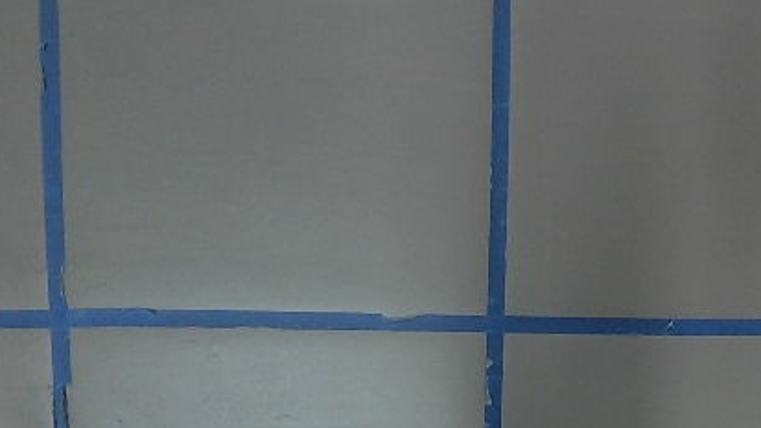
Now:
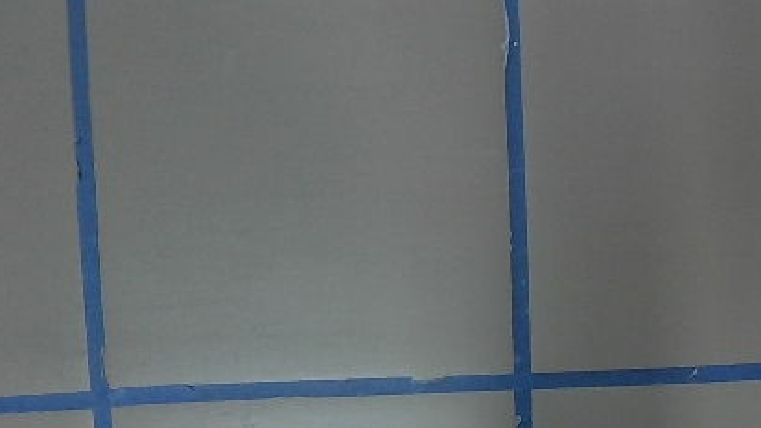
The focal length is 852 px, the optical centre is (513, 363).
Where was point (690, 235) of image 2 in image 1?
[674, 183]
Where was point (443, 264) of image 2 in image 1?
[420, 199]
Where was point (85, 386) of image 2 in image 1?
[43, 305]
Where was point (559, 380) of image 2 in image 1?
[532, 325]
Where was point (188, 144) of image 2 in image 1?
[160, 57]
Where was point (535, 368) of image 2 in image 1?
[509, 310]
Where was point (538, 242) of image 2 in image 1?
[519, 182]
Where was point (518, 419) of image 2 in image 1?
[489, 363]
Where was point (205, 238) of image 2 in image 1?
[173, 157]
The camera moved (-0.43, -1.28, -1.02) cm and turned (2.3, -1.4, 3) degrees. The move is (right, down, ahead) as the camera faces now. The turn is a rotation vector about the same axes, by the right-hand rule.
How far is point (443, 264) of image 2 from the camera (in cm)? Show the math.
In image 1: (420, 199)
Lens distortion: small
Without the rotation = (420, 199) rotated by (-2.3, 1.4, -3) degrees = (434, 239)
Shift in y = 239 − 264 = -25 px
Pixels from centre = 239 − 363 = -124 px
Depth = (focal length × move down − pixels from centre × move ahead) / shift = (852 × (-1.28) − (-124) × (-1.02)) / (-25) = (-1090.56 − 126.48) / (-25) = -1217.04 / (-25) = 48.7 cm
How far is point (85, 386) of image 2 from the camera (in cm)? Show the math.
In image 1: (43, 305)
Lens distortion: small
Without the rotation = (43, 305) rotated by (-2.3, 1.4, -3) degrees = (69, 364)
Shift in y = 364 − 386 = -22 px
Pixels from centre = 364 − 363 = 1 px
Depth = (focal length × move down − pixels from centre × move ahead) / shift = (852 × (-1.28) − 1 × (-1.02)) / (-22) = (-1090.56 − (-1.02)) / (-22) = -1089.54 / (-22) = 49.5 cm
